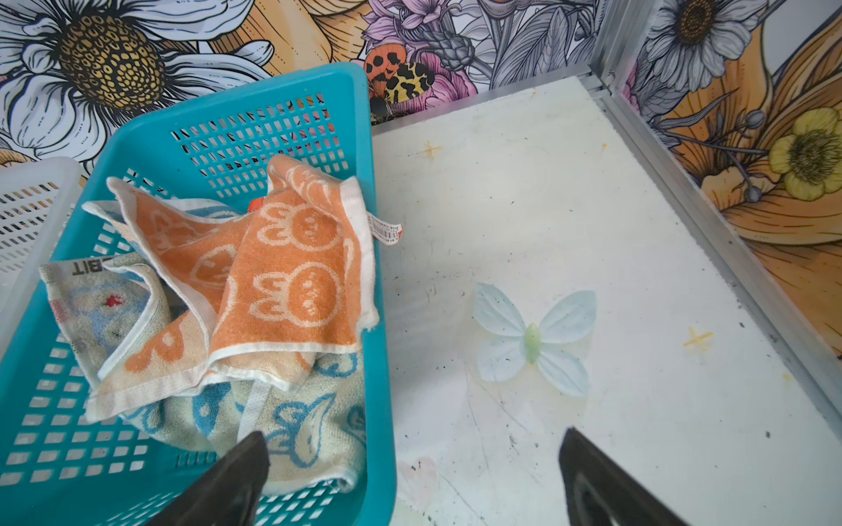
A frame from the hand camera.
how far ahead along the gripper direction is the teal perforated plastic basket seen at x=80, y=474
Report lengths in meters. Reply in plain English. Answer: The approach depth from the fingertips to the teal perforated plastic basket seen at x=80, y=474 is about 0.071 m.
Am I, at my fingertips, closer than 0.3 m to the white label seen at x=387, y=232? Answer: yep
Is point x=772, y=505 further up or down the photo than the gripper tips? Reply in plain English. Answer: Point x=772, y=505 is further down in the photo.
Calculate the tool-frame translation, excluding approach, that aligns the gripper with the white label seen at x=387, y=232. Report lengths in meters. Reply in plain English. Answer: To line the gripper up with the white label seen at x=387, y=232 in its own frame, it should move 0.015 m left and 0.022 m up.
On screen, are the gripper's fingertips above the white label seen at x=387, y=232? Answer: Nope.
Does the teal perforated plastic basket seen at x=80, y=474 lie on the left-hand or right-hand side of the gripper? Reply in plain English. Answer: In this image, the teal perforated plastic basket seen at x=80, y=474 sits on the gripper's left.
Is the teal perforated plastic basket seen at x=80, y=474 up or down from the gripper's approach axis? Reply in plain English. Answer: In the gripper's frame, pointing straight at the teal perforated plastic basket seen at x=80, y=474 requires the gripper to move down.
